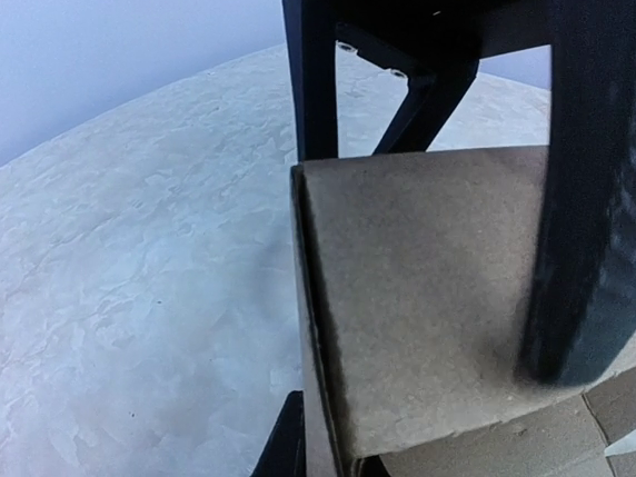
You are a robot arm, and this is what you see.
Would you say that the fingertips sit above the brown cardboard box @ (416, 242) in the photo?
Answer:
No.
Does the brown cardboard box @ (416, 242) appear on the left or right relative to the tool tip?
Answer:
Right.
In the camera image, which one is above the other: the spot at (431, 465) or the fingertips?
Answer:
The fingertips.
